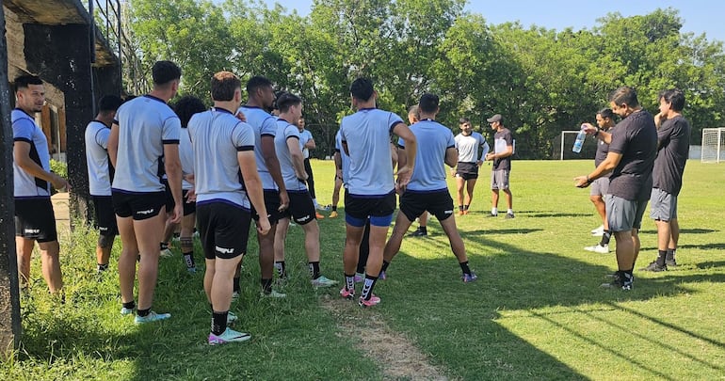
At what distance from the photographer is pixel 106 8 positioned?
9.20 metres

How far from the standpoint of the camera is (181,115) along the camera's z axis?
19.2 feet

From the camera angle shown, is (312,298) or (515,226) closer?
(312,298)

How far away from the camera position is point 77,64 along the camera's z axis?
21.8ft

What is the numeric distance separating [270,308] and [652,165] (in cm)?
399

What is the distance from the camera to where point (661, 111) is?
6.34m

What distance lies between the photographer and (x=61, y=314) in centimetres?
394

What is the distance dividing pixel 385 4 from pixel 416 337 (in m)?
45.0

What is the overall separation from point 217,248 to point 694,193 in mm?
15134

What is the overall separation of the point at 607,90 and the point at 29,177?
49731mm

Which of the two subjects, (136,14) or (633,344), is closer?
(633,344)

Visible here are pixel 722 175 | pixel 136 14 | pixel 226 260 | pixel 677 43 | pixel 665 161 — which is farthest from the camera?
pixel 677 43

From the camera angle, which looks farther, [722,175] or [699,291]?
[722,175]

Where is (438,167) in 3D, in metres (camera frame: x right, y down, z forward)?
(0.77, -0.23, 5.50)

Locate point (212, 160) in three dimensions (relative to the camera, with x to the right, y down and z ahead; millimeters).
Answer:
(-1044, -209, 3773)

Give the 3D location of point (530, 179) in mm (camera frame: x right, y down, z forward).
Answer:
(6198, -417, 20016)

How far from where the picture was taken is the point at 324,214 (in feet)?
34.8

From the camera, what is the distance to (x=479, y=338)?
162 inches

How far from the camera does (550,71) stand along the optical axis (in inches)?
1859

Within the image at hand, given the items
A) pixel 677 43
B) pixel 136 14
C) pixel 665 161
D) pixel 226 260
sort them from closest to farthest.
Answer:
pixel 226 260, pixel 665 161, pixel 136 14, pixel 677 43

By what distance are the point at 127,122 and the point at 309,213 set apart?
1987mm

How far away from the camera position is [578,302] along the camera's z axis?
5062 mm

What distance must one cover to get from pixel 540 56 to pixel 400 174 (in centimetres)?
4749
